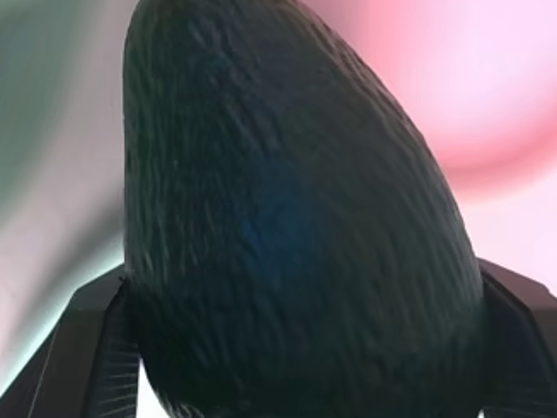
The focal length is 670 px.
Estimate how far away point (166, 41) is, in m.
0.11
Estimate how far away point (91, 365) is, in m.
0.09
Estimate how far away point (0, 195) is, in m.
0.20
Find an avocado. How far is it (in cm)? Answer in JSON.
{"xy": [307, 301], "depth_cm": 9.1}
